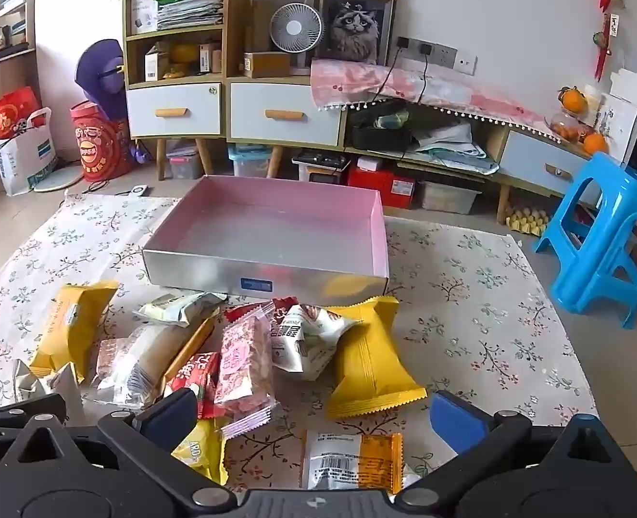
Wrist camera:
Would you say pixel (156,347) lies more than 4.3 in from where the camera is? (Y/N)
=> Y
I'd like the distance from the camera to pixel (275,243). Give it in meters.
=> 0.401 m
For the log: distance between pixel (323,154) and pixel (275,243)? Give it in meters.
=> 0.845 m
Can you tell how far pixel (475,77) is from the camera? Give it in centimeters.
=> 113.9 cm
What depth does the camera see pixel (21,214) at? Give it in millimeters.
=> 1111 mm
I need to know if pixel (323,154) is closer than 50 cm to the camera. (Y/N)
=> N
